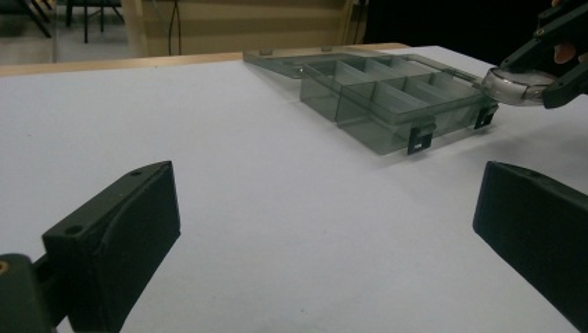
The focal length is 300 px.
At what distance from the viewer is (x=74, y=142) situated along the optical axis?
0.746 ft

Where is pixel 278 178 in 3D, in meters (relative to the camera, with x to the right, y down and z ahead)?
(-0.011, 0.009, 0.221)

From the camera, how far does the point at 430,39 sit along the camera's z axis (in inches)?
48.43

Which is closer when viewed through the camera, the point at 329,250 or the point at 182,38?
the point at 329,250

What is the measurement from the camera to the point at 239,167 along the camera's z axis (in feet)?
0.742

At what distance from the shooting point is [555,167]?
0.914 feet

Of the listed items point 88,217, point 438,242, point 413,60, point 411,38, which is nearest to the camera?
point 88,217

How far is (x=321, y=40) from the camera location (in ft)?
5.869

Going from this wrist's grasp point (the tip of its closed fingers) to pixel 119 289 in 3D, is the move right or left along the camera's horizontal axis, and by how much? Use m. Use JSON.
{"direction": "left", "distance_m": 0.046}

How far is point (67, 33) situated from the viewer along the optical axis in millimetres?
2644

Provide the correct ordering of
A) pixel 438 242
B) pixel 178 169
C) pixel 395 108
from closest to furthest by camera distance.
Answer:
pixel 438 242
pixel 178 169
pixel 395 108

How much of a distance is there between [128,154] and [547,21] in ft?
1.247

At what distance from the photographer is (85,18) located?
261.1 centimetres

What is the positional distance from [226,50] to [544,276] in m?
1.662

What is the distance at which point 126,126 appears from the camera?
253mm

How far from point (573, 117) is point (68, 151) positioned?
1.849 feet

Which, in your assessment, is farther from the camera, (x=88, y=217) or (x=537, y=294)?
(x=537, y=294)

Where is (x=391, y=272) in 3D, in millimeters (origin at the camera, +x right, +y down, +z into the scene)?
(54, 59, 164)

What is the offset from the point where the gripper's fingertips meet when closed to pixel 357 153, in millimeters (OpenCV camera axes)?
(45, -17, 149)

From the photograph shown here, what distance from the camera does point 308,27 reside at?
5.576 feet

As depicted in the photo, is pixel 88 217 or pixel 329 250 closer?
pixel 88 217

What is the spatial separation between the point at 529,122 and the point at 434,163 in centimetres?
19.5

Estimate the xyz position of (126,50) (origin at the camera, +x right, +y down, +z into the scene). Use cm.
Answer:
(-135.2, -93.9, 243.2)

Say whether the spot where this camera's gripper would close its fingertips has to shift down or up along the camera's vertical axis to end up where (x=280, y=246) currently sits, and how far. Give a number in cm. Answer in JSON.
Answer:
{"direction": "down", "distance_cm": 3.9}

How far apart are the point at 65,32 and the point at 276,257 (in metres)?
3.448

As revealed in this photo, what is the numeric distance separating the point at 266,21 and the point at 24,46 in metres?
2.065

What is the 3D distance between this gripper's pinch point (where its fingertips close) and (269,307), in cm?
6.9
